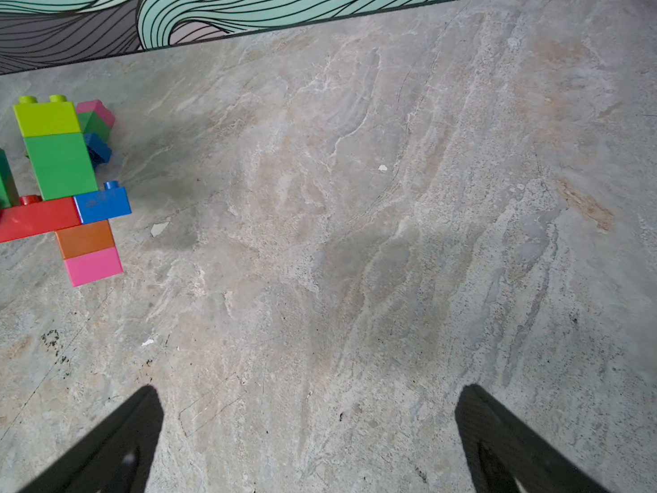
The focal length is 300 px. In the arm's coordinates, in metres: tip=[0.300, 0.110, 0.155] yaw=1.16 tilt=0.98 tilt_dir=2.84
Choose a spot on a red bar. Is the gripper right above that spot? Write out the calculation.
Red bar: at (18, 222)
Spot straight below the gripper: (338, 408)
Offset right in the picture: about -0.189 m
Offset up in the picture: about 0.094 m
Picture right, in the arm's axes = (cos(yaw), sin(yaw)) = (cos(1.16), sin(1.16)) = (0.399, 0.917)
Picture up, in the arm's axes = (-sin(yaw), cos(yaw)) = (-0.917, 0.399)
Move = offset right * picture right + offset up * picture up = -0.189 * (0.399, 0.917) + 0.094 * (-0.917, 0.399) = (-0.162, -0.136) m
Target = tip + move = (0.300, 0.110) + (-0.162, -0.136) = (0.138, -0.026) m
Length of the move = sqrt((-0.162)^2 + (-0.136)^2) = 0.212 m
Lined up (within 0.02 m)? 0.212 >= 0.02, so no
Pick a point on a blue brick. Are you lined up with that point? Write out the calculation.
Blue brick: at (101, 204)
Spot straight below the gripper: (338, 408)
Offset right in the picture: about -0.153 m
Offset up in the picture: about 0.116 m
Picture right, in the arm's axes = (cos(yaw), sin(yaw)) = (cos(1.16), sin(1.16)) = (0.399, 0.917)
Picture up, in the arm's axes = (-sin(yaw), cos(yaw)) = (-0.917, 0.399)
Move = offset right * picture right + offset up * picture up = -0.153 * (0.399, 0.917) + 0.116 * (-0.917, 0.399) = (-0.167, -0.094) m
Target = tip + move = (0.300, 0.110) + (-0.167, -0.094) = (0.133, 0.016) m
Length of the move = sqrt((-0.167)^2 + (-0.094)^2) = 0.192 m
Lined up (within 0.02 m)? 0.192 >= 0.02, so no
